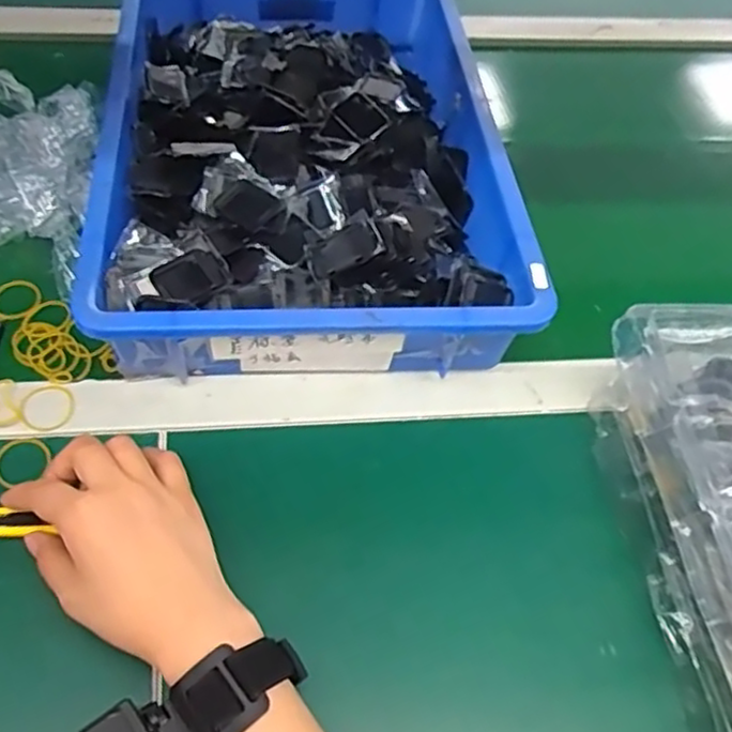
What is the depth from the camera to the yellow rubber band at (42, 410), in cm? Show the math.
Opposite edges: (19, 407), (75, 407)
Actual span parallel to the image plane ≈ 3.6 cm
Apparent span = 75 - 19 = 56 px
Focal length ≈ 720 px
Distance from the camera = focal length · actual span / apparent span = 720 · 3.6 / 56 = 46.3 cm
